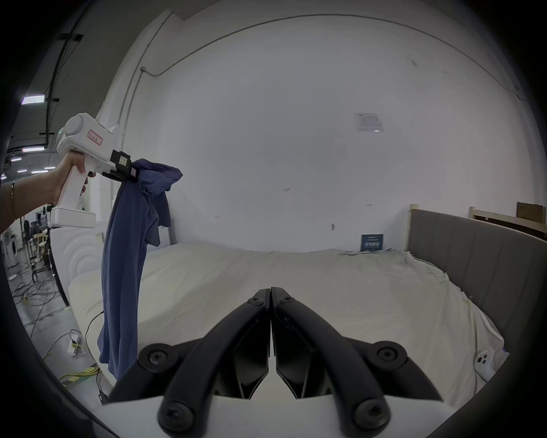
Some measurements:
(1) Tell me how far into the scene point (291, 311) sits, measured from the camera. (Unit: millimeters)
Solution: It's 74 millimeters away.
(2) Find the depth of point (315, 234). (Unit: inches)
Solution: Around 46.6 inches.
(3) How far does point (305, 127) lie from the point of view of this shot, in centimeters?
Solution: 110.3 centimeters.
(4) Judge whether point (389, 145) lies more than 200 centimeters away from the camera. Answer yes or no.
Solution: no
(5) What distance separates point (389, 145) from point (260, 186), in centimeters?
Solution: I get 107.0 centimeters.
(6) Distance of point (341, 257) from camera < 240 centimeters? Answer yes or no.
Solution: yes
